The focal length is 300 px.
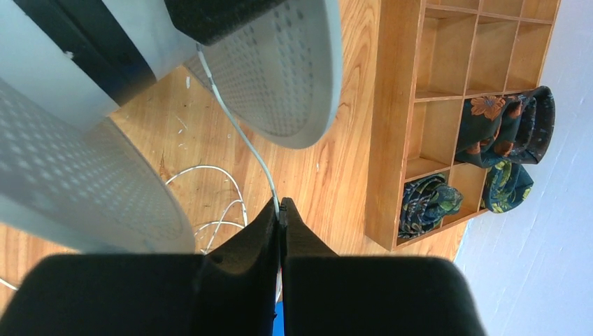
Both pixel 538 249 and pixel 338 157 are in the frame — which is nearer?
pixel 338 157

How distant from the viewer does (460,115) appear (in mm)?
339

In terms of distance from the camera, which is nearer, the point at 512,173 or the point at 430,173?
the point at 430,173

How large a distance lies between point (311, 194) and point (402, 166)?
0.326 ft

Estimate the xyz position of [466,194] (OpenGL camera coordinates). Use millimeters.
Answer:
(252, -41, -437)

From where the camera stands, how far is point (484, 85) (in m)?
0.388

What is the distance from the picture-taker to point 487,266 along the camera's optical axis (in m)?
0.497

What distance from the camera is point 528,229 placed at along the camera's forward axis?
45.2 cm

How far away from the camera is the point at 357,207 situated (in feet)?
1.206

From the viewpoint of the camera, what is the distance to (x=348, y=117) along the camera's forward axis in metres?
0.319

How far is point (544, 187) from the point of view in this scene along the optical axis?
17.27 inches

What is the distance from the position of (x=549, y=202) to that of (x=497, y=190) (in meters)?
0.081

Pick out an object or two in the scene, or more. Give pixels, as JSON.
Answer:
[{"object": "thin white cable", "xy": [245, 140]}]

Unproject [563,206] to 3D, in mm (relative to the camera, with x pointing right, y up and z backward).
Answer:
(381, -56, -421)

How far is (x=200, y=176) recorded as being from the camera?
10.06 inches

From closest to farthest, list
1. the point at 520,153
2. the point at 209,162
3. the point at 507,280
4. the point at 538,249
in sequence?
the point at 209,162 < the point at 520,153 < the point at 538,249 < the point at 507,280

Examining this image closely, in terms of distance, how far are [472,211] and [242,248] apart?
44.2cm

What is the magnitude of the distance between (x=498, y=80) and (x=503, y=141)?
0.251 ft
